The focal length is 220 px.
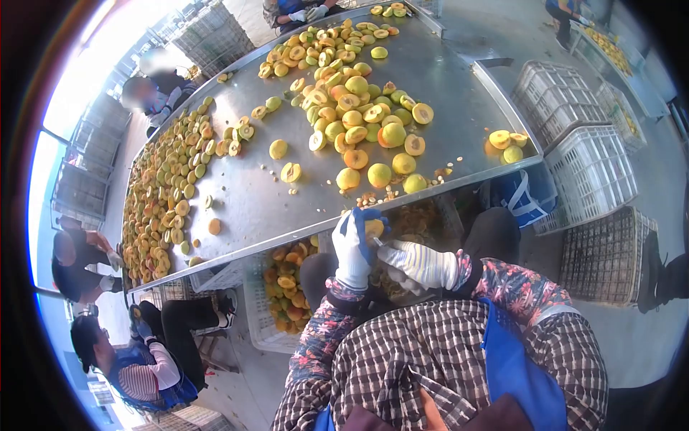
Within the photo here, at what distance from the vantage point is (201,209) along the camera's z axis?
67.1 centimetres

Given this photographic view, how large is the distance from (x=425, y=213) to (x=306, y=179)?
0.43m

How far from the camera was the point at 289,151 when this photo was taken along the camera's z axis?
25.55 inches

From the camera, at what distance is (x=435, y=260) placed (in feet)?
1.05

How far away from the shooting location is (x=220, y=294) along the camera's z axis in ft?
3.21

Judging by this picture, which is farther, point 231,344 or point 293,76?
point 231,344

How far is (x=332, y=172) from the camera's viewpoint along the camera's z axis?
23.50 inches

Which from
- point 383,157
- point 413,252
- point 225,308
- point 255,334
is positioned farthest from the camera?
point 225,308

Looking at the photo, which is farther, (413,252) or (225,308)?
(225,308)

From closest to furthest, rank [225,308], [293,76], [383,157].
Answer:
[383,157] → [293,76] → [225,308]

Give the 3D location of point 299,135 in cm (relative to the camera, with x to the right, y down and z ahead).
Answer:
(-21.4, -28.2, 65.3)

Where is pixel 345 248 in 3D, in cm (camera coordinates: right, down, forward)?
(-3.2, 4.3, 36.3)

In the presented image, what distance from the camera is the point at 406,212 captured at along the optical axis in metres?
0.80

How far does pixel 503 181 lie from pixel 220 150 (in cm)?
107.9

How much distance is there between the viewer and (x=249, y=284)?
0.74 m

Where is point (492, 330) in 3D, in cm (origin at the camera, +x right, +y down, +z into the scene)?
(15.6, 13.3, 21.5)

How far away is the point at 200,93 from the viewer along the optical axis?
874 mm

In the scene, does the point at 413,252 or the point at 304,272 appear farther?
the point at 304,272

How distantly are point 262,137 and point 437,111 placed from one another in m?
0.60

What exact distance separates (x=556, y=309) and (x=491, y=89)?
67.2 cm

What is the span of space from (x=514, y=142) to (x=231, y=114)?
1099 mm

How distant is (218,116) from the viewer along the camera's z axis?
31.30 inches

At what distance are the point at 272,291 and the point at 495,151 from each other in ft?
3.05
